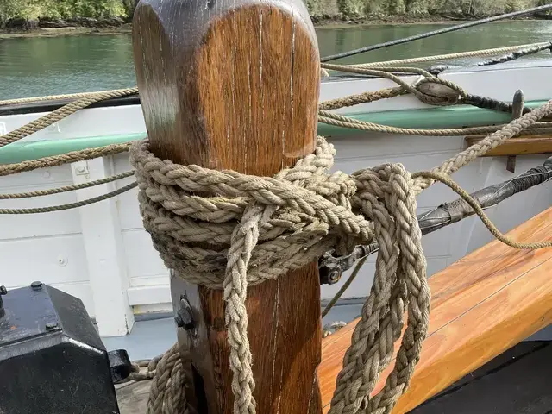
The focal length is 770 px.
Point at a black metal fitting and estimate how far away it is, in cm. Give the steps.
Location: (119, 365)
Opposite edges: (118, 349), (121, 380)
Apparent size = √((121 − 118)² + (380 − 349)²) = 31 px
Actual size ≈ 8.6 cm
Depth = focal length × actual size ÷ apparent size = 770 × 8.6 ÷ 31 = 213.6 cm
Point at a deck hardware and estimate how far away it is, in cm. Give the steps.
Location: (515, 116)
Opposite edges: (510, 172), (519, 89)
Apparent size = √((519 − 510)² + (172 − 89)²) = 83 px
Actual size ≈ 35.5 cm
Depth = focal length × actual size ÷ apparent size = 770 × 35.5 ÷ 83 = 329.3 cm
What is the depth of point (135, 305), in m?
3.57
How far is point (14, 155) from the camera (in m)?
3.15
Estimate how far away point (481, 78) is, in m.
3.46
